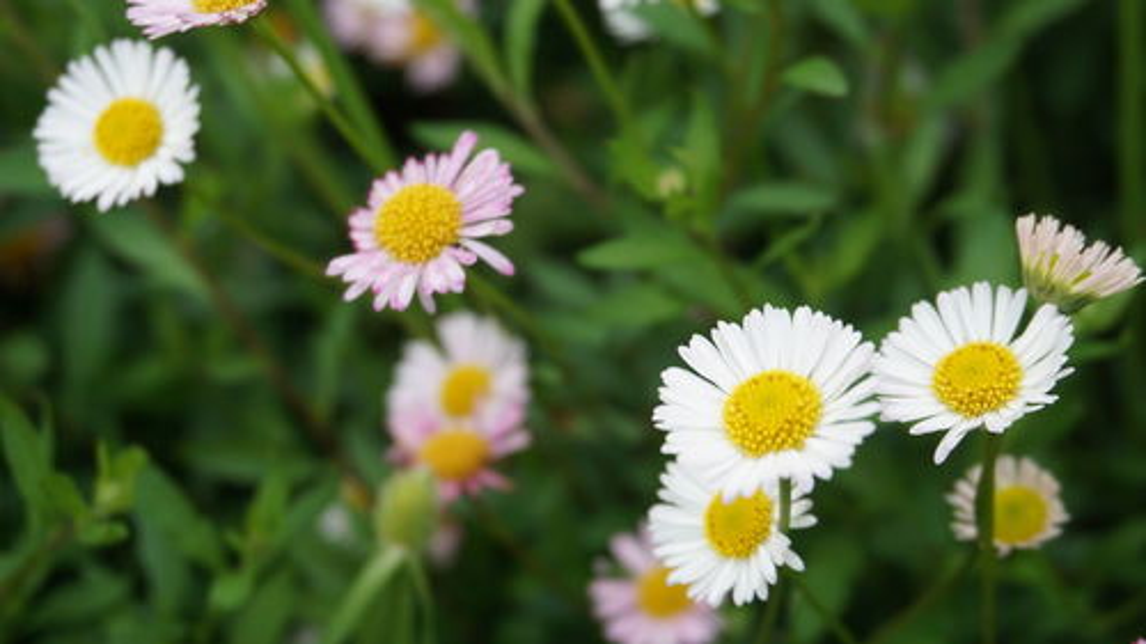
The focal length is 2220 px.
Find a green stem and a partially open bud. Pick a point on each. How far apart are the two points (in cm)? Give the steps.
Green stem: pixel (324, 101), depth ≈ 21.5 cm
Partially open bud: pixel (406, 509), depth ≈ 23.7 cm
Difference in the image plane ≈ 4.2 cm
Depth difference = 23.7 - 21.5 = 2.2 cm
Straight-line distance = √(difference in the image plane² + depth difference²) = √(4.2² + 2.2²) = 4.7 cm
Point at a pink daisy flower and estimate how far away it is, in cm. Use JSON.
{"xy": [429, 228], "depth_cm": 20.6}
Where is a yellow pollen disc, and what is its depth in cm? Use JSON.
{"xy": [771, 413], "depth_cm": 18.9}
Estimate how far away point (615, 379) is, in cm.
27.6
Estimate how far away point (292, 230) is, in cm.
30.1
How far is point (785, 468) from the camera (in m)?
0.185
